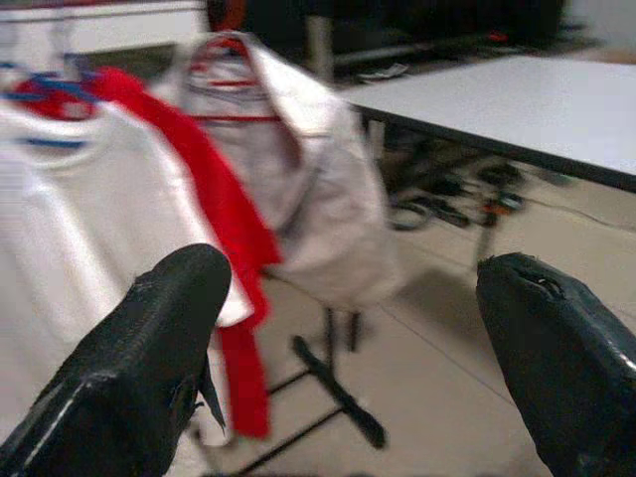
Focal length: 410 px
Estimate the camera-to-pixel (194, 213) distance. 18.0 in
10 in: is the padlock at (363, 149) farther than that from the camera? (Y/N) I'd need a view that shows the padlock, and this one doesn't.
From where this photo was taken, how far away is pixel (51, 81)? 17.3 in
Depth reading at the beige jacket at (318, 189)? 23.5 in
